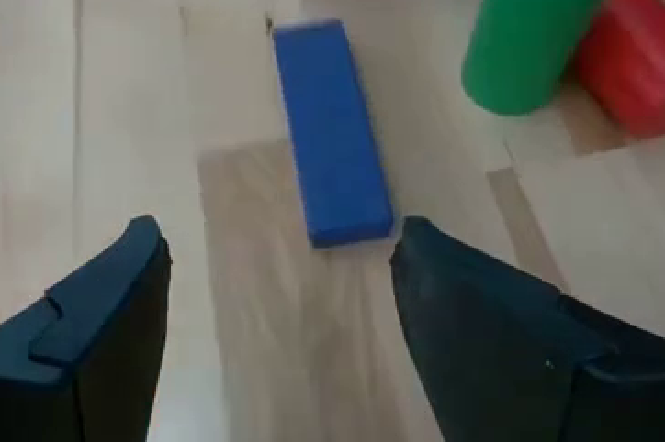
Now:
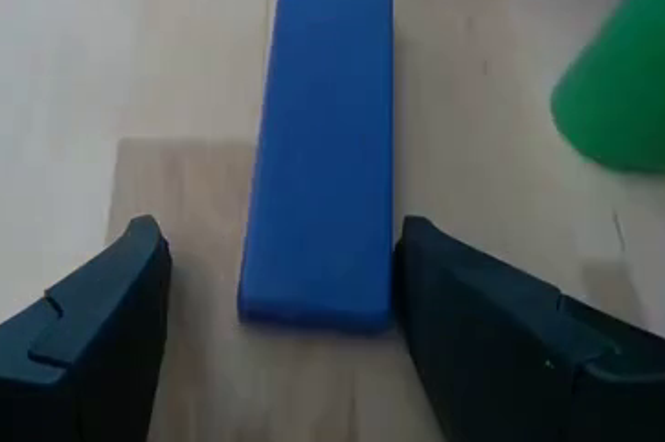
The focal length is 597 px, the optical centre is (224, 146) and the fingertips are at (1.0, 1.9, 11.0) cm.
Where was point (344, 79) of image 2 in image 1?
[326, 92]
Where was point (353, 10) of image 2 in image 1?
[323, 50]
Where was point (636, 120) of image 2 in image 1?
[502, 84]
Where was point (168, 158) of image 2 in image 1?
[228, 159]
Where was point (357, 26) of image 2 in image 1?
[328, 60]
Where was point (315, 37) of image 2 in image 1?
[305, 72]
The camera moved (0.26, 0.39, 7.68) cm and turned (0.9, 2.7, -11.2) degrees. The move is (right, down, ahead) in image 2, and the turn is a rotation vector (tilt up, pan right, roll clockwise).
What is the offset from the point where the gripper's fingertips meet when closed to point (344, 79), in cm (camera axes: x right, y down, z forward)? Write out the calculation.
In image 1: (326, 92)
Lens distortion: small
Corrected for the turn = (326, 92) rotated by (-0.9, -2.7, 11.2) degrees = (305, 120)
Shift in y = 120 - 79 = 41 px
Pixels from centre = 120 - 146 = -26 px
Depth = (focal length * move down - pixels from centre * move ahead) / shift = (597 * 0.39 - (-26) * 7.68) / 41 = (232.83 - (-199.68)) / 41 = 432.51 / 41 = 10.5 cm
Right of the camera = (x - centre x) * depth / focal length = (344 - 224) * 10.5 / 597 = 2.1 cm
Down from the camera = (y - centre y) * depth / focal length = (79 - 146) * 10.5 / 597 = -1.2 cm
From the fingertips = (right, down, depth) - fingertips = (2.1, -1.2, 10.5) - (1.0, 1.9, 11.0) = (1.1, -3.1, -0.5) cm
Between the fingers? no
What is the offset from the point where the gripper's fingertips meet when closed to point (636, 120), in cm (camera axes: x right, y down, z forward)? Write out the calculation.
In image 1: (502, 84)
Lens distortion: small
Corrected for the turn = (502, 84) rotated by (-0.9, -2.7, 11.2) degrees = (474, 146)
Shift in x = 474 - 636 = -162 px
Pixels from centre = 474 - 224 = 250 px
Depth = (focal length * move right - pixels from centre * move ahead) / shift = (597 * 0.26 - 250 * 7.68) / (-162) = (155.22 - 1920) / (-162) = -1764.78 / (-162) = 10.9 cm
Right of the camera = (x - centre x) * depth / focal length = (636 - 224) * 10.9 / 597 = 7.5 cm
Down from the camera = (y - centre y) * depth / focal length = (120 - 146) * 10.9 / 597 = -0.5 cm
From the fingertips = (right, down, depth) - fingertips = (7.5, -0.5, 10.9) - (1.0, 1.9, 11.0) = (6.5, -2.4, -0.1) cm
Between the fingers? no
